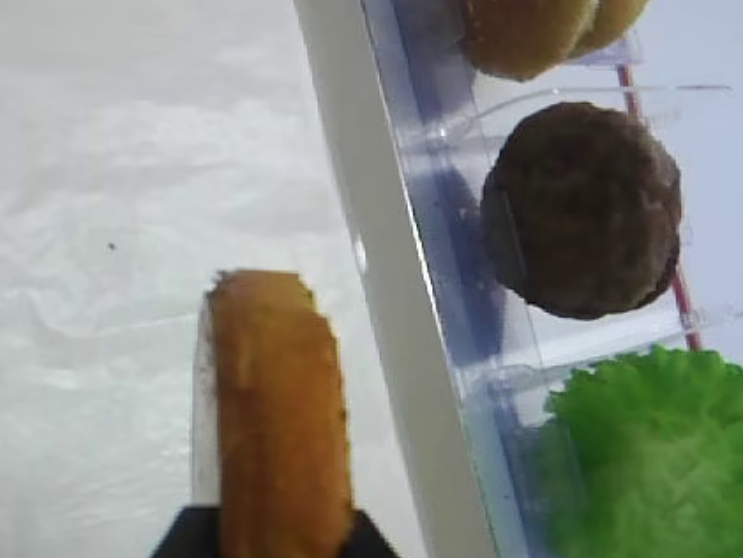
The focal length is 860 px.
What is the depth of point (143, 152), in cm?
31.2
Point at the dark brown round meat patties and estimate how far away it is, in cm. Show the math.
Pixel: (583, 207)
Edge pixels: (573, 318), (589, 103)
Apparent size = sqrt((589 - 573)^2 + (318 - 103)^2) = 216 px
Actual size: about 8.6 cm
Depth = focal length * actual size / apparent size = 860 * 8.6 / 216 = 34.2 cm
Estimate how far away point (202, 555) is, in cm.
10.1
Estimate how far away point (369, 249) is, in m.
0.358
